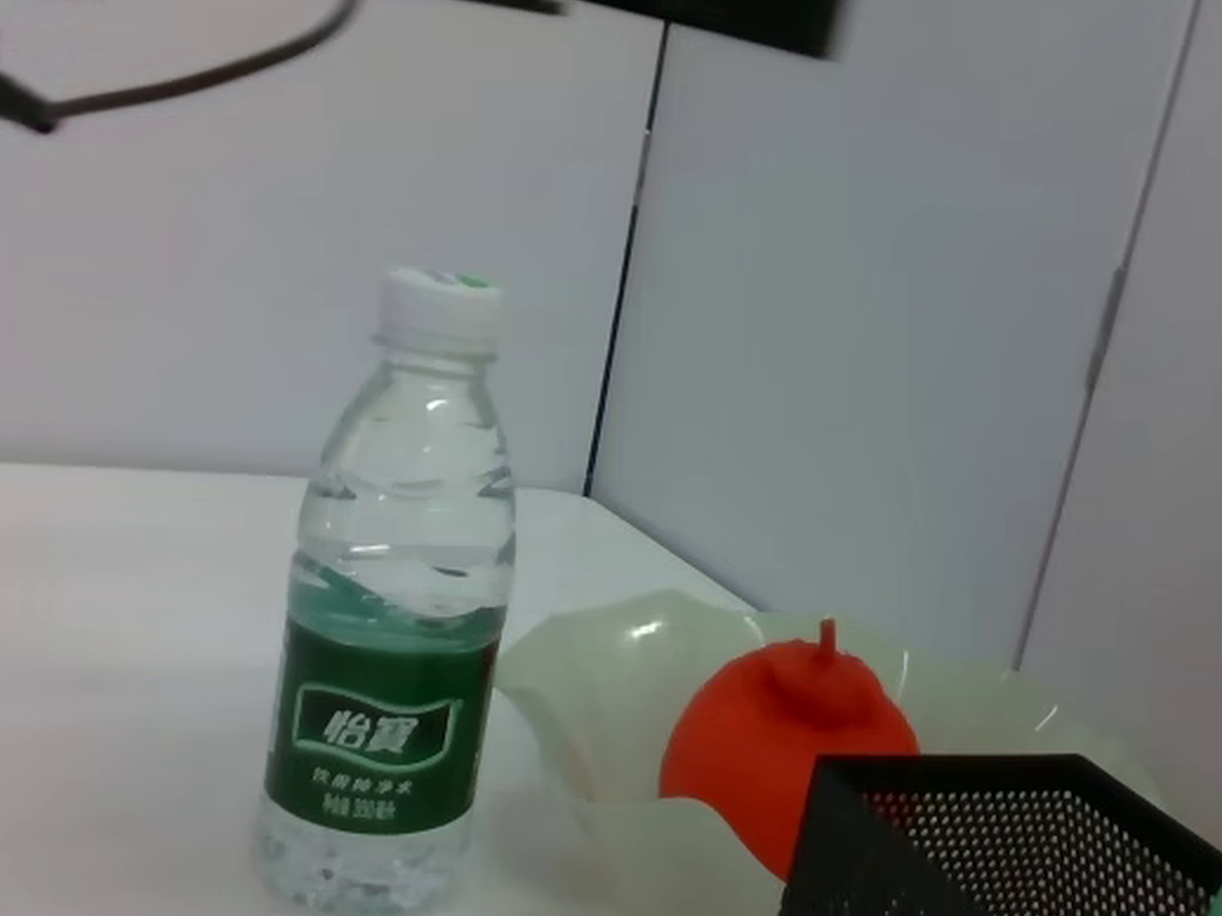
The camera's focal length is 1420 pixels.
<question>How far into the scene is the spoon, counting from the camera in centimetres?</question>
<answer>not in this picture</answer>
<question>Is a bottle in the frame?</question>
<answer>yes</answer>
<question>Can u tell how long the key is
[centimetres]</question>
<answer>key not found</answer>
